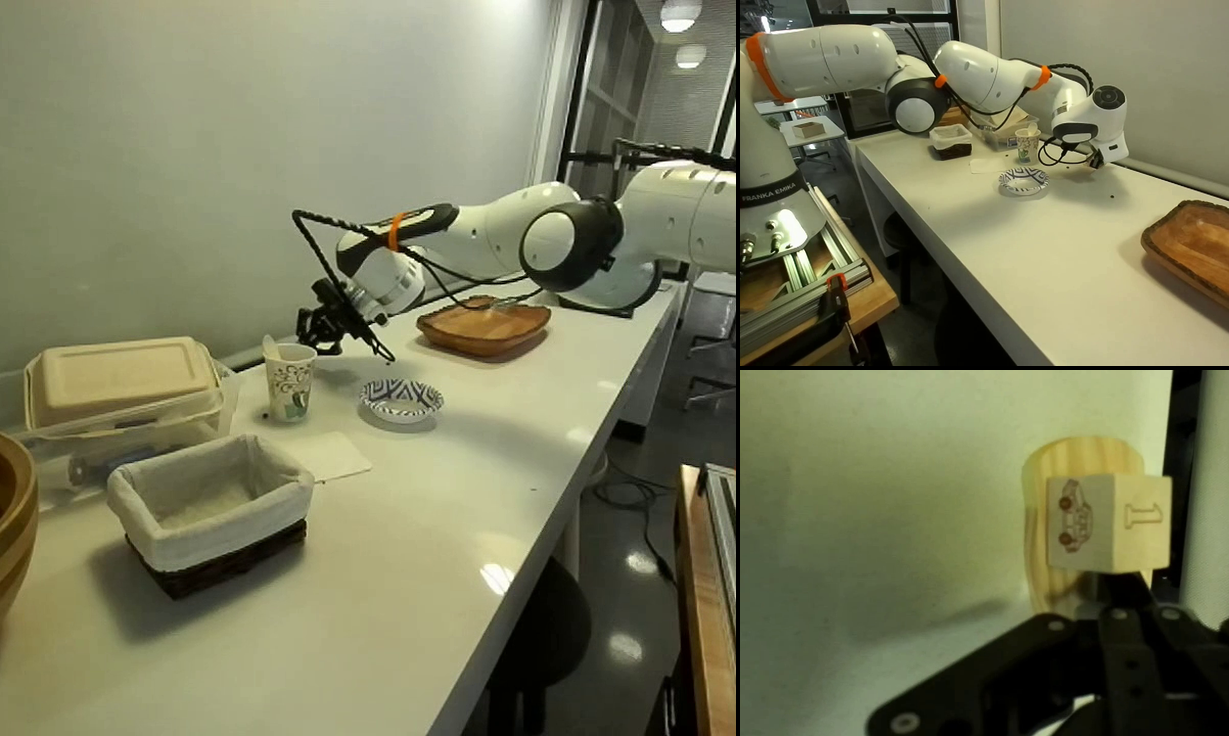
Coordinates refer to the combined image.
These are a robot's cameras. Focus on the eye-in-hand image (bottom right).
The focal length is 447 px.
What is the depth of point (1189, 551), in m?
0.280
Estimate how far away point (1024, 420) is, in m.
0.159
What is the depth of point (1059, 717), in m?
0.121
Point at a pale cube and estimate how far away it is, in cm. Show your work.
Location: (1093, 523)
Edges: (1046, 524), (1171, 524)
Size in the image = 1171 - 1046 = 125 px
True size ≈ 4.3 cm
Depth = focal length × true size / size in the image = 447 × 4.3 / 125 = 15.4 cm
